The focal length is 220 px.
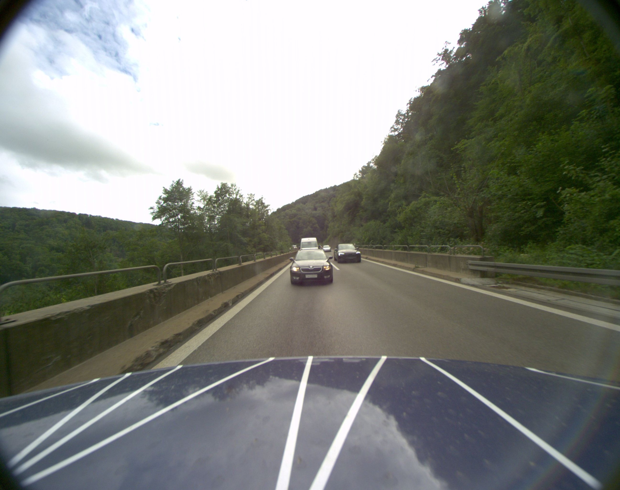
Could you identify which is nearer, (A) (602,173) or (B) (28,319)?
(A) (602,173)

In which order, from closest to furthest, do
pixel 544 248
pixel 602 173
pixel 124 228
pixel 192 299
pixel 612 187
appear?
pixel 192 299
pixel 612 187
pixel 602 173
pixel 544 248
pixel 124 228

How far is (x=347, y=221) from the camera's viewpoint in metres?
60.9

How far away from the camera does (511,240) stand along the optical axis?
34.3 ft

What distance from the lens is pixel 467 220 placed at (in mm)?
14200

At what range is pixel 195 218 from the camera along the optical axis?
4726 centimetres

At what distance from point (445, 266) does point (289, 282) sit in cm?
712

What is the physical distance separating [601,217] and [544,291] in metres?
3.34

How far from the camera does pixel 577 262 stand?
629 centimetres

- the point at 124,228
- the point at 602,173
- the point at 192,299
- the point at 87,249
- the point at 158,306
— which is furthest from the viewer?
the point at 124,228

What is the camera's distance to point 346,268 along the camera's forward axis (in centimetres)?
1501

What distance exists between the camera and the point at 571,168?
840 centimetres

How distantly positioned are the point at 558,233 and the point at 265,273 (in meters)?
13.2

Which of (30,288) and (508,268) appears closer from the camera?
(508,268)

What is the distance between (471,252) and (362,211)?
4501 centimetres

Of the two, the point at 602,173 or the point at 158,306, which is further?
the point at 602,173

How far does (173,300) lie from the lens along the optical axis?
4.68m

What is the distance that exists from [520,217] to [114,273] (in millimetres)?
70827

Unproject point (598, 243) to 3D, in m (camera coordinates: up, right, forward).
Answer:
(0.13, 9.84, 7.46)

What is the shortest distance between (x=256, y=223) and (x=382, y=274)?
5178cm

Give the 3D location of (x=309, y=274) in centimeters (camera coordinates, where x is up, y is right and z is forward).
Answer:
(-104, -7, 833)

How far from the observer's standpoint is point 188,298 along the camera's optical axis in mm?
5215

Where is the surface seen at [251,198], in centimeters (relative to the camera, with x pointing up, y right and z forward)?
(1329, -1607, 5915)
